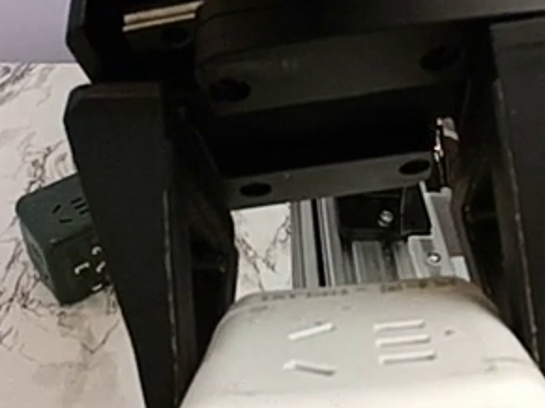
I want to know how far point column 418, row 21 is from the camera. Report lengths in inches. approximately 3.9in
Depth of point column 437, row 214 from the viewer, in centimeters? approximately 47.7cm
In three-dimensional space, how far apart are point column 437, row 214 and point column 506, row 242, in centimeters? approximately 38.7cm
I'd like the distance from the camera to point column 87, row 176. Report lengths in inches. approximately 4.2in
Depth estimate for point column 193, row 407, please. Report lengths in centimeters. approximately 8.3cm
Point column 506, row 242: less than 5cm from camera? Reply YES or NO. NO
